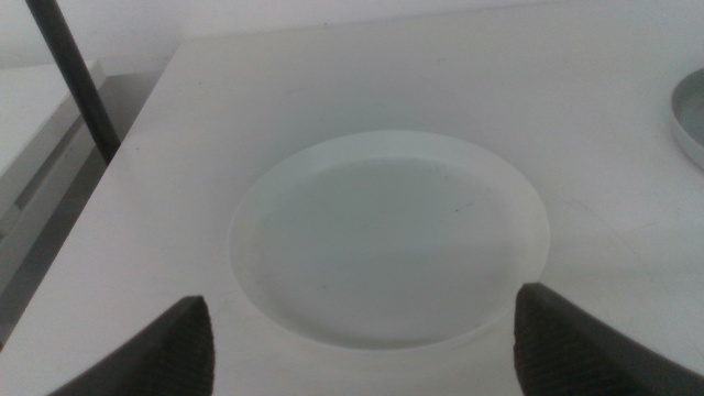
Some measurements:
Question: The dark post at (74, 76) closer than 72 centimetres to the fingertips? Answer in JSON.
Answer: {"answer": true}

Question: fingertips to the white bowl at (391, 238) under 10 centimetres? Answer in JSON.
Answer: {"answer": false}

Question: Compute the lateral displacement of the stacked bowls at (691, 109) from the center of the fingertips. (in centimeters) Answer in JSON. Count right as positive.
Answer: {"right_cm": 25.9}

